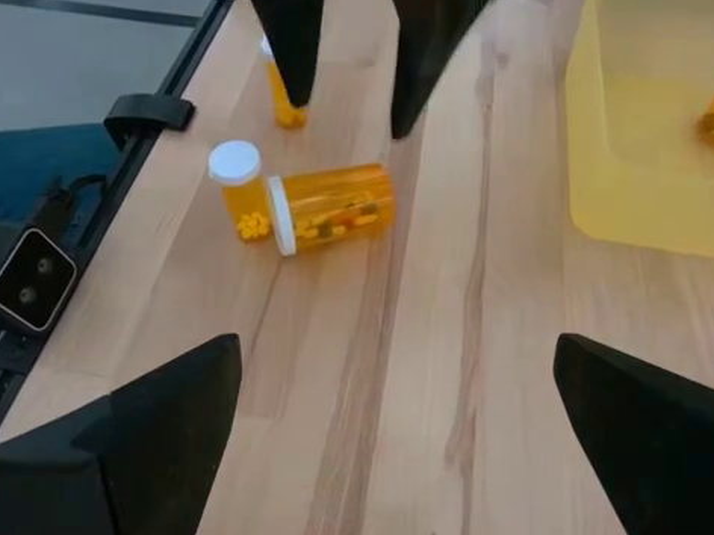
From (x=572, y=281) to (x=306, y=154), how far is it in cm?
18.9

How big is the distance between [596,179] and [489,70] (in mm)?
165

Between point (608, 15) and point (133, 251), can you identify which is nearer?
point (133, 251)

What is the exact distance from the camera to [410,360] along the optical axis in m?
0.261

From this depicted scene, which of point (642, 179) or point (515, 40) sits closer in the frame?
point (642, 179)

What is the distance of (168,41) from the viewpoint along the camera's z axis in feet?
5.671

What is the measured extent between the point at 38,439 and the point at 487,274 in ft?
0.843

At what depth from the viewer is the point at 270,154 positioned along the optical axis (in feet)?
1.103

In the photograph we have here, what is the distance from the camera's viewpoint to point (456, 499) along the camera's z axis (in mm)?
226

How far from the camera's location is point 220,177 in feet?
0.812

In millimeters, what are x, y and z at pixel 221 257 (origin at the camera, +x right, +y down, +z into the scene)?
(-81, -6, 293)

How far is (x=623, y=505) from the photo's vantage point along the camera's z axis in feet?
0.279

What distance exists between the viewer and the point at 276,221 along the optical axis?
0.880ft

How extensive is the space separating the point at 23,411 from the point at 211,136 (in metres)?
0.205

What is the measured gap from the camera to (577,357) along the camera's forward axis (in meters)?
0.099

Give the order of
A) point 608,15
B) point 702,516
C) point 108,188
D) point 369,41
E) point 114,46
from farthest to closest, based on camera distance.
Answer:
point 114,46 > point 369,41 > point 608,15 > point 108,188 > point 702,516

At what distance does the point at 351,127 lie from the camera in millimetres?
350

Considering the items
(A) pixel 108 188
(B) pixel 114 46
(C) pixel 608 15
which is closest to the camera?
(A) pixel 108 188

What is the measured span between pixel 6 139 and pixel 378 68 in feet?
1.454

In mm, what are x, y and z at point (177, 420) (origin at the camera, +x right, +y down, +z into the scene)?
(-28, 24, 76)

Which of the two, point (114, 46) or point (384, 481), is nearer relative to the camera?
point (384, 481)

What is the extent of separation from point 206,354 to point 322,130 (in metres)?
0.280

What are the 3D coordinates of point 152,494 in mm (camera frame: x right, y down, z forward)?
(-29, 33, 69)
